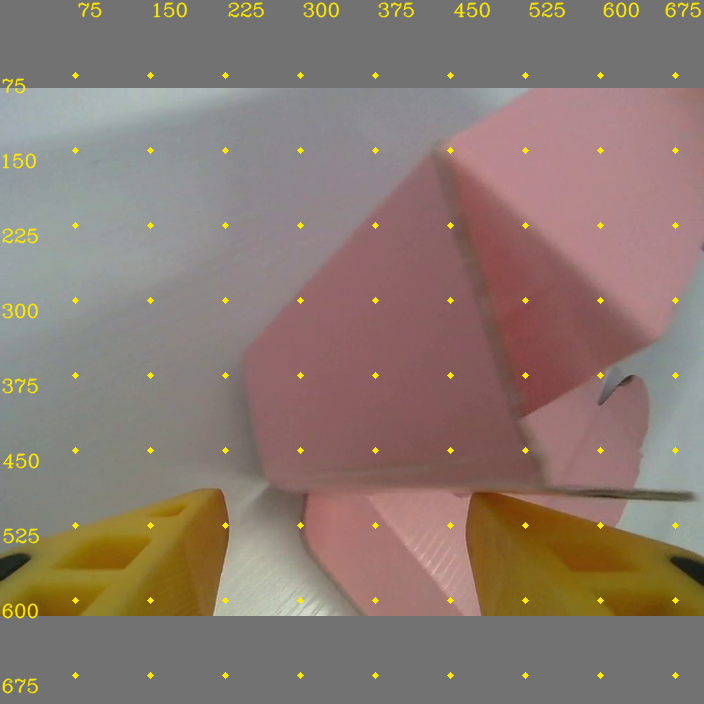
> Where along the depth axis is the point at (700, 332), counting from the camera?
The distance from the camera to the point at (700, 332) is 0.329 meters.
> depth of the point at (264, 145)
The range from the camera to the point at (264, 145) is 0.182 meters.
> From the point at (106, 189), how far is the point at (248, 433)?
The estimated distance from the point at (248, 433) to the point at (106, 189) is 0.095 meters.
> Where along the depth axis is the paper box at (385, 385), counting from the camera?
The camera is separated from the paper box at (385, 385) by 0.083 meters.
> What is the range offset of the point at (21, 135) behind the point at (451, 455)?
The depth offset of the point at (21, 135) relative to the point at (451, 455) is 0.062 meters.
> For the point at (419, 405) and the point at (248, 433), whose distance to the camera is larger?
Of the point at (419, 405) and the point at (248, 433), the one sitting further away is the point at (248, 433).
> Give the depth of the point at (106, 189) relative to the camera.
The picture puts the point at (106, 189) at a depth of 0.144 meters.
